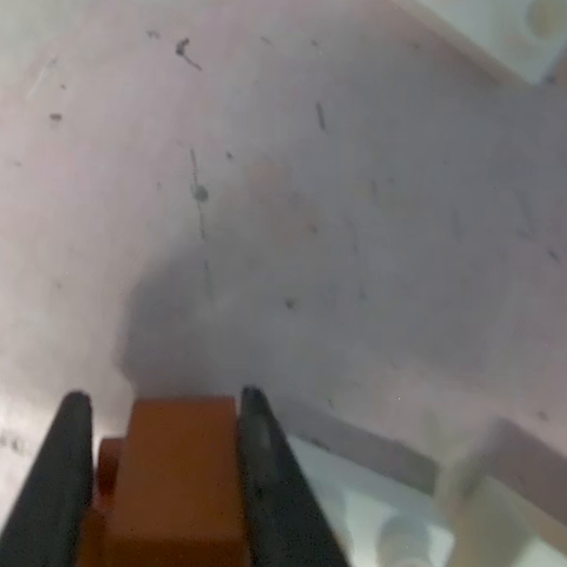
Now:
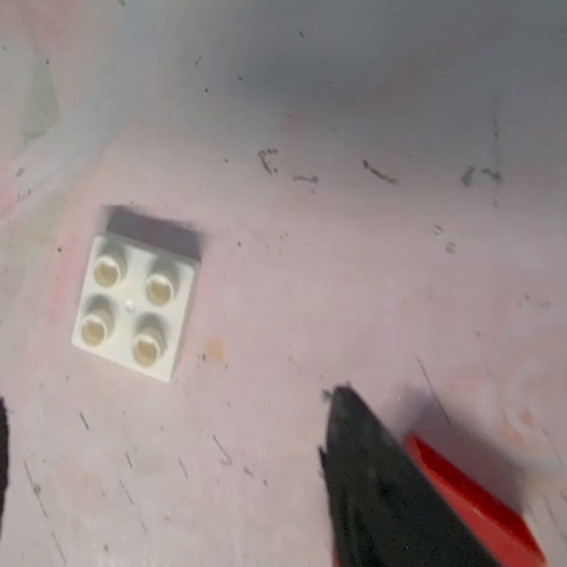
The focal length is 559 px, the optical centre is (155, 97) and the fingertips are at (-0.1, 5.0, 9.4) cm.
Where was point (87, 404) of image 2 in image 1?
[340, 90]
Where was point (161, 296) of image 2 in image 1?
out of view
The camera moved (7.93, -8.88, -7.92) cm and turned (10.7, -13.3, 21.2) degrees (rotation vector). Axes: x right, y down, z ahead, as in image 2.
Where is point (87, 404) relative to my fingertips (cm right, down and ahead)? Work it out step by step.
In image 1: (340, 90)
Lens distortion: small
Corrected for the turn = (340, 90) rotated by (-10.7, 13.3, -21.2) degrees = (500, 98)
Disparity in x = 500 − 87 = 413 px
Pixels from centre = 500 − 155 = 345 px
Depth = (focal length × move right − pixels from centre × move ahead) / disparity = (559 × 7.93 − 345 × (-7.92)) / 413 = (4432.87 − (-2732.4)) / 413 = 7165.27 / 413 = 17.3 cm
Right of the camera ≈ -2.1 cm
Down from the camera ≈ 8.9 cm
From the fingertips = (right, down, depth) − fingertips = (-2.1, 8.9, 17.3) − (-0.1, 5.0, 9.4) = (-2.0, 3.9, 7.9) cm
Between the fingers? no
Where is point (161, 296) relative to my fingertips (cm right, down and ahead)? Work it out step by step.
In image 1: out of view, so can't triangulate
Estimated depth ≈ 15.9 cm
Right of the camera ≈ 0.2 cm
Down from the camera ≈ 5.3 cm
From the fingertips = (right, down, depth) − fingertips = (0.2, 5.3, 15.9) − (-0.1, 5.0, 9.4) = (0.3, 0.3, 6.5) cm
Between the fingers? no
